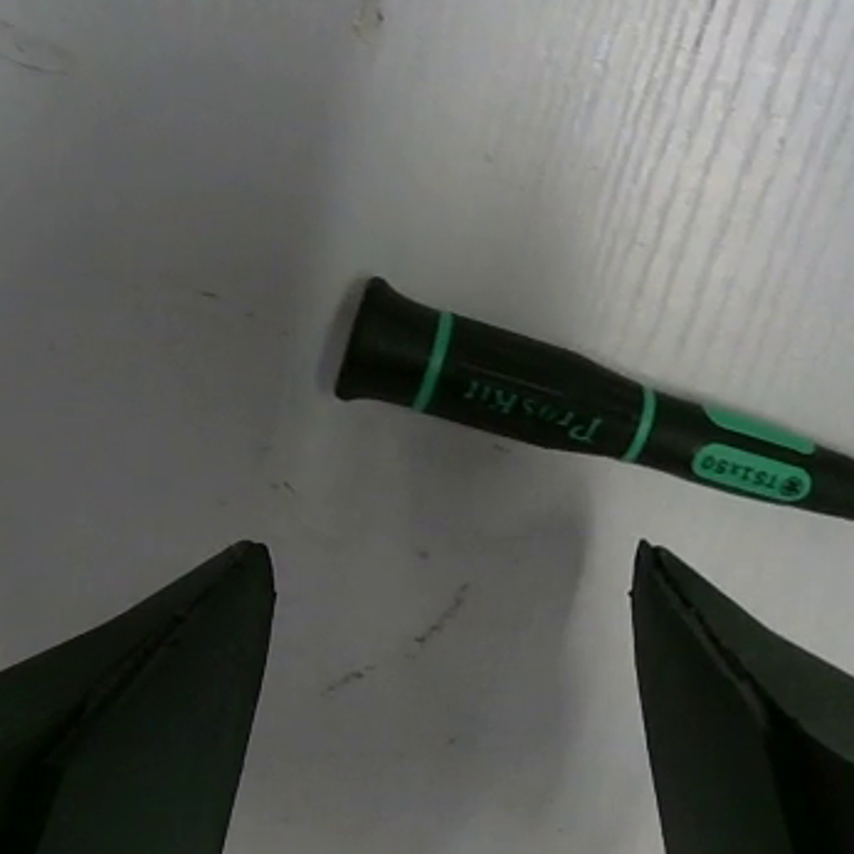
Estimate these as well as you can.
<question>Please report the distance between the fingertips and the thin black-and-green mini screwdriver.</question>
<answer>approximately 0.031 metres</answer>
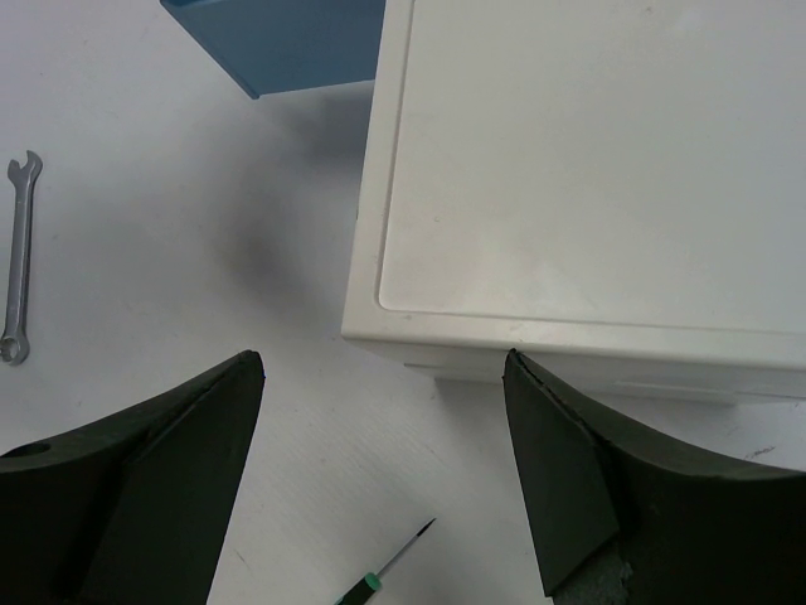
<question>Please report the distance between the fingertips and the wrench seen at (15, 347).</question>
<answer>approximately 0.380 metres</answer>
